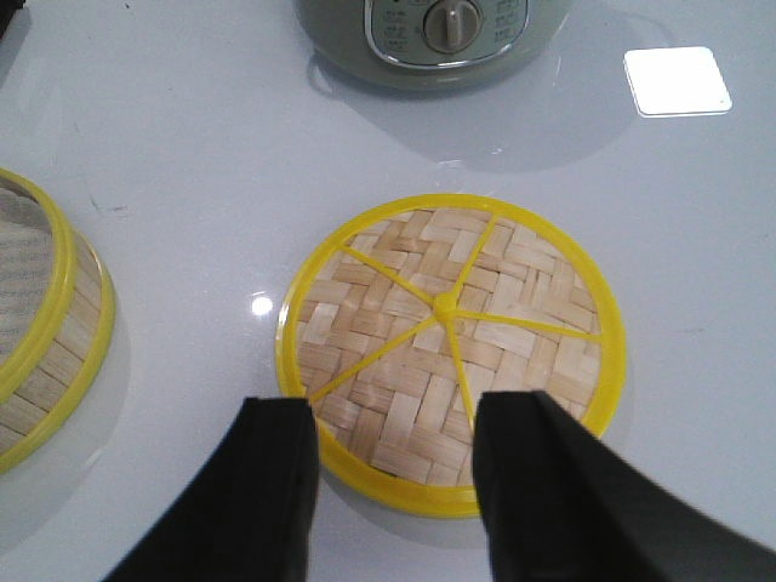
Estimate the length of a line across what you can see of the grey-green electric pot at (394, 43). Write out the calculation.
Physical span ≈ 19.1 cm
Edges: (315, 44), (545, 44)
Span in pixels = 545 - 315 = 230 px
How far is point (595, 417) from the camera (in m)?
0.349
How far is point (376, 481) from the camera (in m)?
0.337
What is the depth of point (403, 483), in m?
0.335
